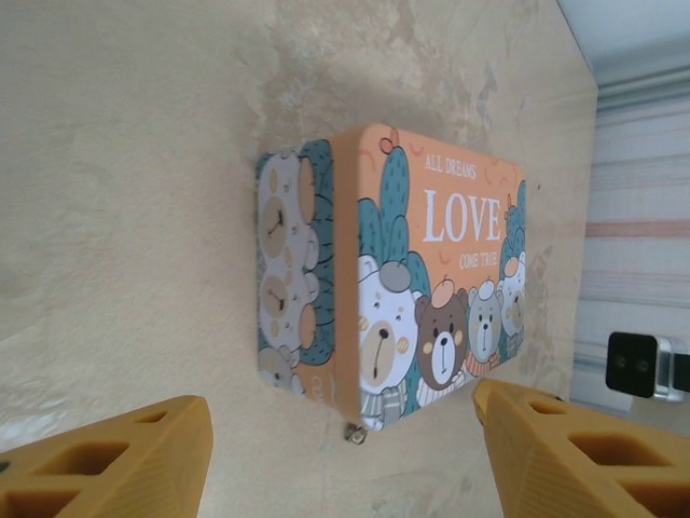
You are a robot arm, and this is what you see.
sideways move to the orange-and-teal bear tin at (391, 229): Right 2.0 centimeters
